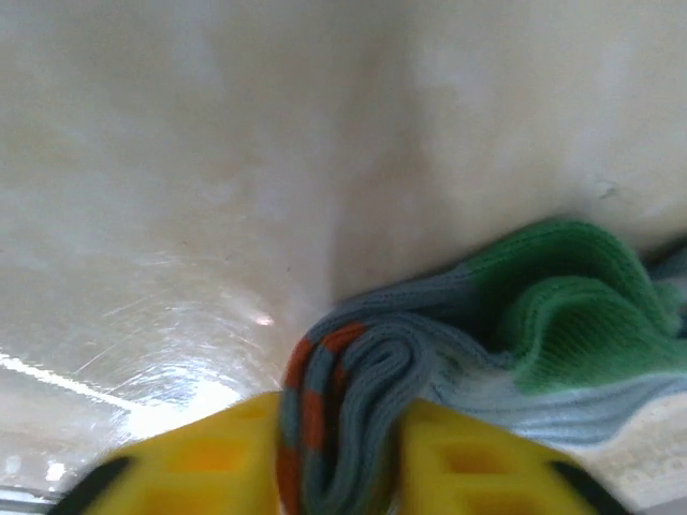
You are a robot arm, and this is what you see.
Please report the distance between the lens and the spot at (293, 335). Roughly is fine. 9 cm
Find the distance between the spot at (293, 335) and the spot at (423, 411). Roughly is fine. 3 cm
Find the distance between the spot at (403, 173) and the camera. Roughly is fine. 7 cm
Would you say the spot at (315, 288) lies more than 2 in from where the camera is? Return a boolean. true
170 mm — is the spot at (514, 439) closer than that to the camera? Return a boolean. true
